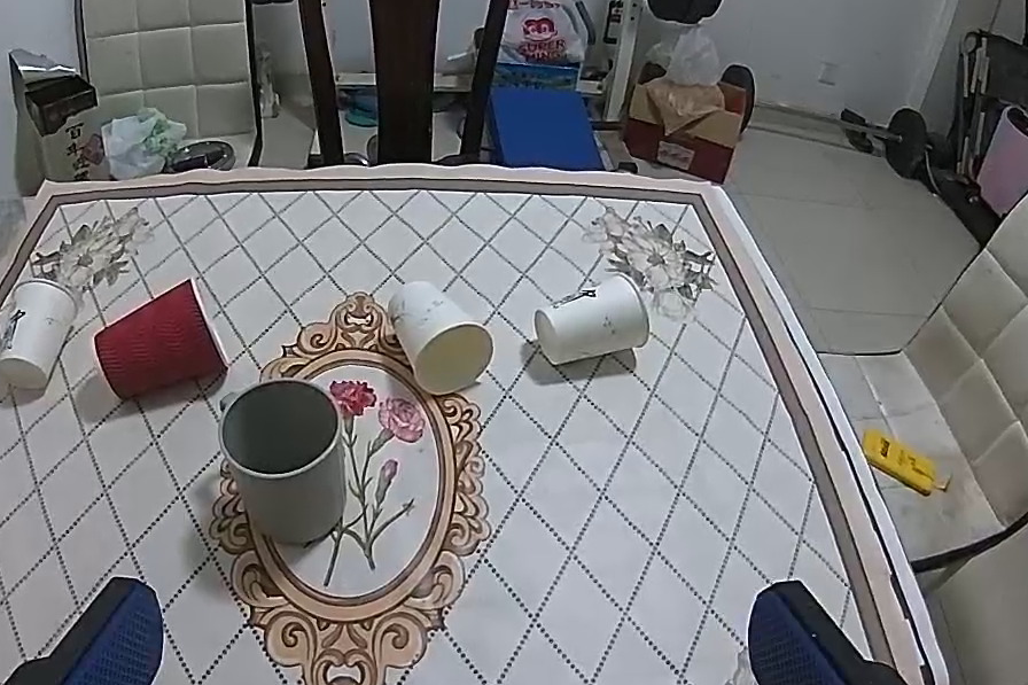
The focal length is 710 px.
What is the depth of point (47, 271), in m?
0.70
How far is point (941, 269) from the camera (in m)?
2.08
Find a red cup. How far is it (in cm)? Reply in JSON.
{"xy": [162, 345], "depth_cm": 55.6}
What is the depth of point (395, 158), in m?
1.43
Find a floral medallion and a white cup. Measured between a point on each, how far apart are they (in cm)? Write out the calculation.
Floral medallion: pixel (353, 605), depth ≈ 48.1 cm
White cup: pixel (449, 345), depth ≈ 58.2 cm
Gap in the image plane ≈ 19.9 cm
Depth gap = 58.2 - 48.1 = 10.1 cm
Straight-line distance = √(gap in the image plane² + depth gap²) = √(19.9² + 10.1²) = 22.3 cm
